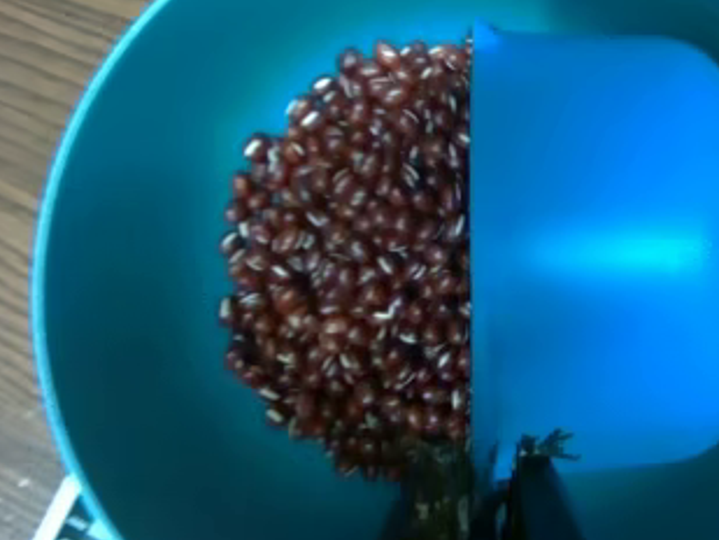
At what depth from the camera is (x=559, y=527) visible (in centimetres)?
6.9

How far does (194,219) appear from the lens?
200 mm

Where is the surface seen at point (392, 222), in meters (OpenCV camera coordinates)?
(0.009, -0.012, 0.195)

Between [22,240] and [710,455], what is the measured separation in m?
0.22

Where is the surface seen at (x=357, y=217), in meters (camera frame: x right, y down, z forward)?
(0.000, -0.014, 0.198)

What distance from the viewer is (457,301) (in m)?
0.20

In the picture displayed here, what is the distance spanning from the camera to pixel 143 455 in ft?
0.58

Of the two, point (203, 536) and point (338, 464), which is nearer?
point (203, 536)

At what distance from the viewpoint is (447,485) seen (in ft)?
0.26

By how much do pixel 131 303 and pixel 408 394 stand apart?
7.1cm

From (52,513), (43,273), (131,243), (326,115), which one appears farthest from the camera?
(52,513)

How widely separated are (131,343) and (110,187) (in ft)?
0.12

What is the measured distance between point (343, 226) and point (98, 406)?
0.07 m

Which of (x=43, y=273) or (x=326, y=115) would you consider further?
(x=326, y=115)

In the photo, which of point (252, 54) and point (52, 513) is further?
point (52, 513)

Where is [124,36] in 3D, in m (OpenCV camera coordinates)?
(-0.045, -0.046, 0.155)

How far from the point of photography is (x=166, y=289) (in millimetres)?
195

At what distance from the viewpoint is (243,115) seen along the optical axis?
0.20 m

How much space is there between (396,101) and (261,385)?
0.08m

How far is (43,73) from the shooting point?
26.9 centimetres

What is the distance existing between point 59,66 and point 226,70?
112 millimetres

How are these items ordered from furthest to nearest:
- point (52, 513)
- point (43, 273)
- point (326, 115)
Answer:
point (52, 513), point (326, 115), point (43, 273)

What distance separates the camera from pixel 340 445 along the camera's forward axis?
20.9cm
